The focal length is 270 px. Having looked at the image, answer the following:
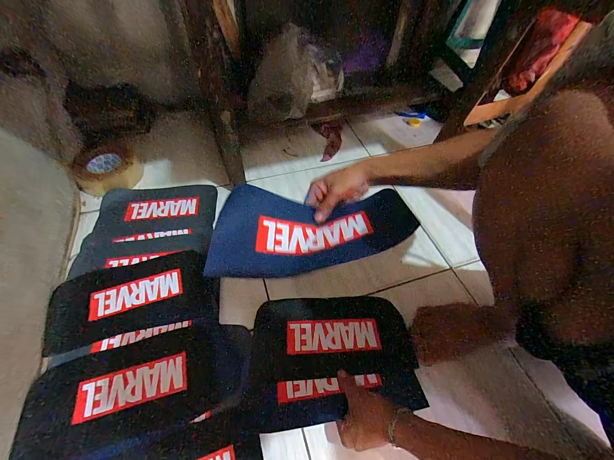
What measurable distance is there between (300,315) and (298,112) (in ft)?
1.96

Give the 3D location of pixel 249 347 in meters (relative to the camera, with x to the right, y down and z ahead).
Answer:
(-0.103, 0.211, 0.493)

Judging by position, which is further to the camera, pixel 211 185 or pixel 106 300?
pixel 211 185

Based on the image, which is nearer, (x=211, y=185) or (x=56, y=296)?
(x=56, y=296)

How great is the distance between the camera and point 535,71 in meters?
0.69

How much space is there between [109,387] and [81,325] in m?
0.14

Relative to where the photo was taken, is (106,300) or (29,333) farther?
(106,300)

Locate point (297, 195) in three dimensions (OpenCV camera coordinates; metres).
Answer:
(-0.028, -0.101, 0.811)

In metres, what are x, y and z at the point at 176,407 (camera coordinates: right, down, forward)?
(-0.209, 0.284, 0.441)

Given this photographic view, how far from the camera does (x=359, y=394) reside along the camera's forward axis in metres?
0.43

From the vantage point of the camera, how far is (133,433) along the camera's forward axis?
41.8 cm

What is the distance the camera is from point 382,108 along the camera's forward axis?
3.238 feet

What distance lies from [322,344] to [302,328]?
48 millimetres

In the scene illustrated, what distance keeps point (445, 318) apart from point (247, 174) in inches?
22.81

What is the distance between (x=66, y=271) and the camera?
573mm

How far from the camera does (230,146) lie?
0.85 m

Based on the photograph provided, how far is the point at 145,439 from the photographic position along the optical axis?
41.4cm

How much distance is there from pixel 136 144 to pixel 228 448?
74.2 centimetres

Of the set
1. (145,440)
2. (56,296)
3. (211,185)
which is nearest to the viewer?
(145,440)

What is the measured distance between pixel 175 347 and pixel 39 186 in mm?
435

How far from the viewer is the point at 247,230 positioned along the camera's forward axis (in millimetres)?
394

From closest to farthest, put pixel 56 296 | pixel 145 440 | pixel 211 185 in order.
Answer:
pixel 145 440, pixel 56 296, pixel 211 185

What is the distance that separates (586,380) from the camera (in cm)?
34.2
